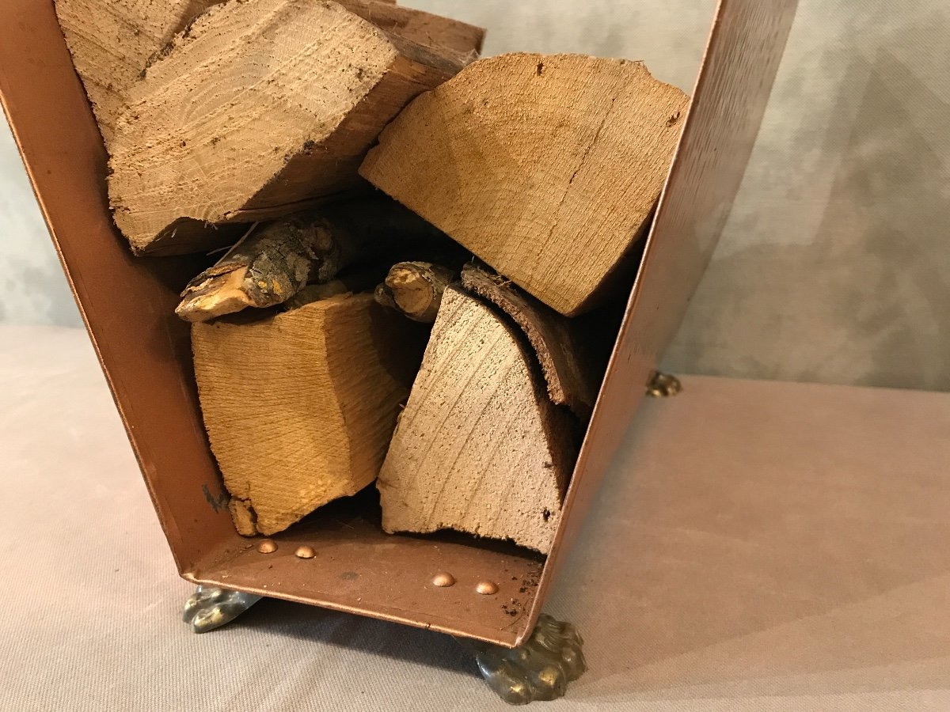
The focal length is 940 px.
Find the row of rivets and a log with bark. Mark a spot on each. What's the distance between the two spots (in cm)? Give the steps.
Row of rivets: pixel (436, 579), depth ~ 41.5 cm
Log with bark: pixel (537, 165), depth ~ 38.7 cm
Difference across the image ~ 18.2 cm
Depth difference = 41.5 - 38.7 = 2.8 cm
Distance = sqrt(difference across the image**2 + depth difference**2) = sqrt(18.2**2 + 2.8**2) = 18.4 cm
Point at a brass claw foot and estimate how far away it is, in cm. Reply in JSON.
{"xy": [214, 607], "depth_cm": 42.6}
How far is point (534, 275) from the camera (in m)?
0.395
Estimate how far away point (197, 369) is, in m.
0.434
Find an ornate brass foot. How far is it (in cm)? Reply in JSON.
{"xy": [533, 664], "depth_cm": 39.1}
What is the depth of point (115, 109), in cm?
40.3
